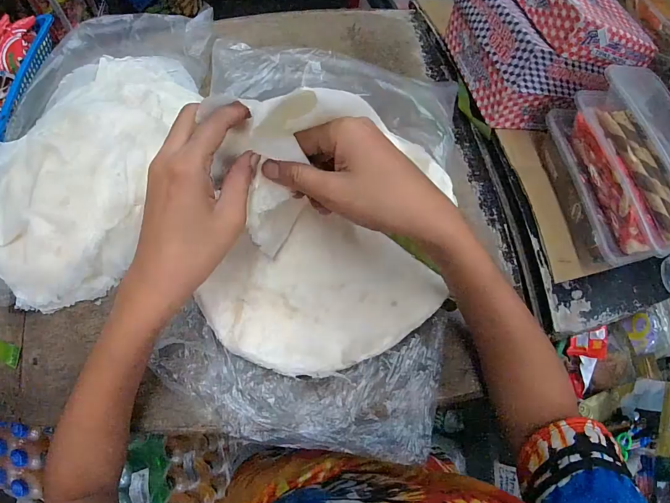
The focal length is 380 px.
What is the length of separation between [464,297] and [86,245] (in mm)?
308

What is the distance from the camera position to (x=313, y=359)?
11.00 inches

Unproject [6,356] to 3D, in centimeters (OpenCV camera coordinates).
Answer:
(-31.6, 10.4, 25.7)

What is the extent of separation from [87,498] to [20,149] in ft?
1.153

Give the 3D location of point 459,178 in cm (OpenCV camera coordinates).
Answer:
(13.3, -7.6, 38.2)

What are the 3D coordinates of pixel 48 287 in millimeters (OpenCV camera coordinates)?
(-260, 32, 275)

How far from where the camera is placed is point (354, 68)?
377 millimetres

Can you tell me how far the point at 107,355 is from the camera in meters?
0.205

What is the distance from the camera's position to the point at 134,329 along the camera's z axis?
0.206 metres

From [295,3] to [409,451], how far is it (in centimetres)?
192.8

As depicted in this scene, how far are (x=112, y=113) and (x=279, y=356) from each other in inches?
11.81

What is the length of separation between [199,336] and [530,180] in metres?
0.359

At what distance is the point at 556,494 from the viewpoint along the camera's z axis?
0.183m

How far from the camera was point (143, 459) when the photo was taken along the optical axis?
474 mm

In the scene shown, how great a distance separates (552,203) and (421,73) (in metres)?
0.218

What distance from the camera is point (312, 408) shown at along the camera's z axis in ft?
0.931

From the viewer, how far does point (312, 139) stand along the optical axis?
0.248 metres

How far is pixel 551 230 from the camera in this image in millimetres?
351
